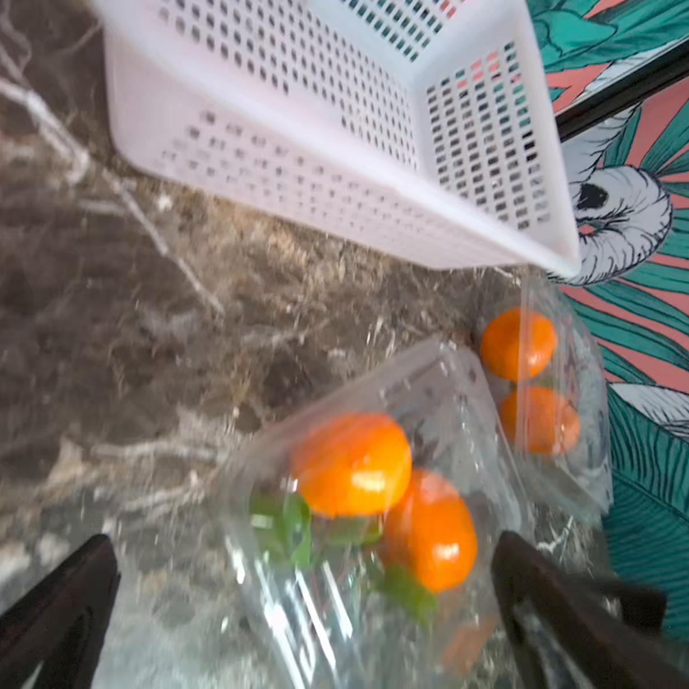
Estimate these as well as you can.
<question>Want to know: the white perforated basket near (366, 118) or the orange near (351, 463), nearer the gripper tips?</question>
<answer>the orange</answer>
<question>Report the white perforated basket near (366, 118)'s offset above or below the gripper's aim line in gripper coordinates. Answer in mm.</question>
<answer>93 mm up</answer>
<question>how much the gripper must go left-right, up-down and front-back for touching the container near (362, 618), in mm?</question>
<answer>37 mm right, then 155 mm down, then 70 mm forward</answer>
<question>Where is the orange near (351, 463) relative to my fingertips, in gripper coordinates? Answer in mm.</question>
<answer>24 mm right, then 46 mm down, then 75 mm forward</answer>
